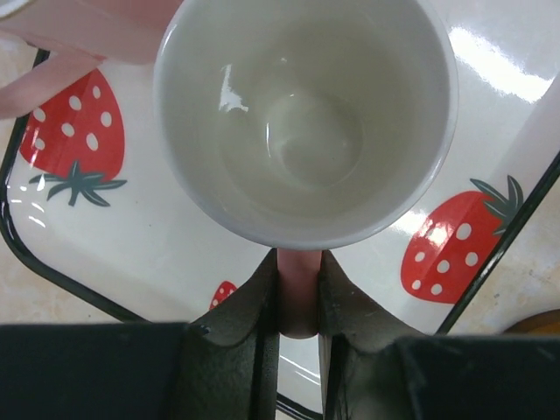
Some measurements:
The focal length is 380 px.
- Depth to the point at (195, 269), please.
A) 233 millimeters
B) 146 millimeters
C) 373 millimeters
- A
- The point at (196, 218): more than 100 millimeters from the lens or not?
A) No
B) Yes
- B
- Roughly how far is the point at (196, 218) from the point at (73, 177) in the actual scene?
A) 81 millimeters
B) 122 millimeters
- A
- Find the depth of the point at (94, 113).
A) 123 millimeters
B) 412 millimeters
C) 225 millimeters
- C
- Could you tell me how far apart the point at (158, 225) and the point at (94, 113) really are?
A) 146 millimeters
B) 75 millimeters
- B
